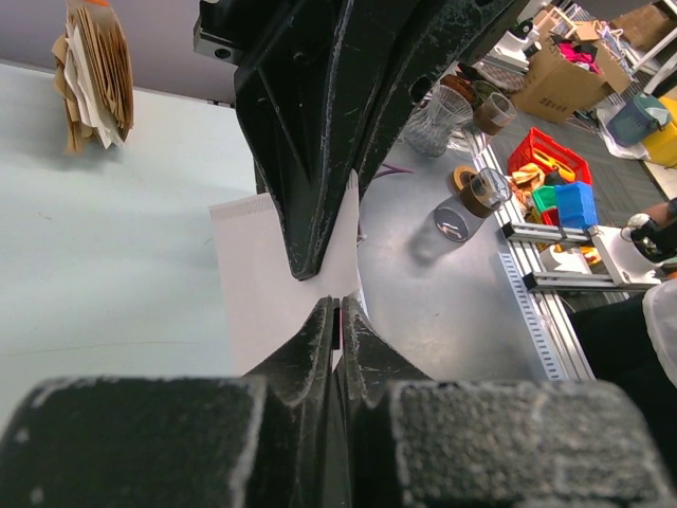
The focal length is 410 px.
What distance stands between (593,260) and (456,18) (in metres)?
1.007

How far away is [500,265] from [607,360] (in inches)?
12.92

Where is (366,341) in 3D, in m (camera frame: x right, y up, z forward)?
(0.006, -0.021, 0.102)

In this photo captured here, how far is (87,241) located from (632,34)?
14.118 ft

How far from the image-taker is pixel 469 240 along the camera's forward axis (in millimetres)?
823

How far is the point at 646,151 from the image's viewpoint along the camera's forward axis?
365.8cm

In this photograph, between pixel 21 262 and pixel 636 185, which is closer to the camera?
pixel 21 262

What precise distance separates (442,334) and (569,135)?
335.1cm

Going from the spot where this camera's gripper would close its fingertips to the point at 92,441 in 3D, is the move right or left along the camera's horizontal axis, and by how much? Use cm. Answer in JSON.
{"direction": "left", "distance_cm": 1.7}

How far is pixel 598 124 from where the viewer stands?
12.236ft

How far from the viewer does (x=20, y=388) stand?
0.417 meters

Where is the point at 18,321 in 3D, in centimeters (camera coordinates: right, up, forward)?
(-35.2, -7.0, 44.5)

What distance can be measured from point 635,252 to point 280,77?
1008 millimetres

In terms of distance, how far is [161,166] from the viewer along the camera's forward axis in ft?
2.028

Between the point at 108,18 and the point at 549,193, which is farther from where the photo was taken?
the point at 549,193

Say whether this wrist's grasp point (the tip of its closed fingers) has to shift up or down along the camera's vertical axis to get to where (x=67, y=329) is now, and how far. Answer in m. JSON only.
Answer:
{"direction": "down", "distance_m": 0.064}

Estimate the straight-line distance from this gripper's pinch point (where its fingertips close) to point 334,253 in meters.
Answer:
0.023

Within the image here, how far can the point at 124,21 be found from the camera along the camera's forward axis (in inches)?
25.00

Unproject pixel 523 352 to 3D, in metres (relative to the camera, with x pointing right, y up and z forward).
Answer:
(0.320, -0.170, 0.728)

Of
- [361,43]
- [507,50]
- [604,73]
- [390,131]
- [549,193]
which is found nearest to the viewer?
[361,43]

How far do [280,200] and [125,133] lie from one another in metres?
0.539

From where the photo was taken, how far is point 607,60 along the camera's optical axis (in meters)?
3.145

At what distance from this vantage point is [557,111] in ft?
10.745

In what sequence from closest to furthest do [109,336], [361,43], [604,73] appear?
[361,43], [109,336], [604,73]

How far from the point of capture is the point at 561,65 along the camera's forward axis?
113.77 inches

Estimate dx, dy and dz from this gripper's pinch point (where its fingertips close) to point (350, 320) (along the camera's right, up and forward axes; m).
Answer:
(0.004, -0.001, -0.029)
